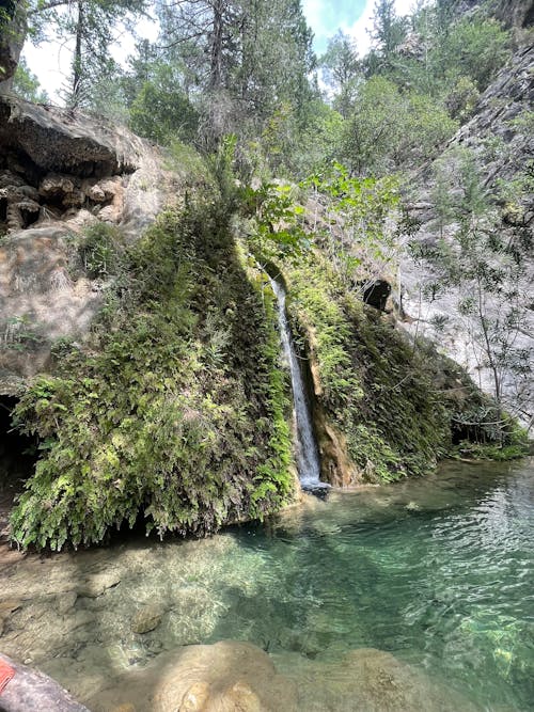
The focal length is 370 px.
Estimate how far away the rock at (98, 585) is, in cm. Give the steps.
Endpoints: (77, 595), (117, 572)
True span ≈ 41.5 cm
Apparent span = √((117 − 77)² + (595 − 572)²) = 46 px
Depth = focal length × true span ÷ apparent span = 370 × 41.5 ÷ 46 = 333.8 cm
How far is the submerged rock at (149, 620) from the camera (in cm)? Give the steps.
Endpoints: (132, 619), (162, 619)
True span ≈ 23.6 cm
Apparent span = 162 − 132 = 30 px
Depth = focal length × true span ÷ apparent span = 370 × 23.6 ÷ 30 = 291.1 cm
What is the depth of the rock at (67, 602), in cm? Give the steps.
Endpoints: (71, 591), (62, 614)
True span ≈ 21.0 cm
Apparent span = √((71 − 62)² + (614 − 591)²) = 25 px
Depth = focal length × true span ÷ apparent span = 370 × 21.0 ÷ 25 = 310.8 cm
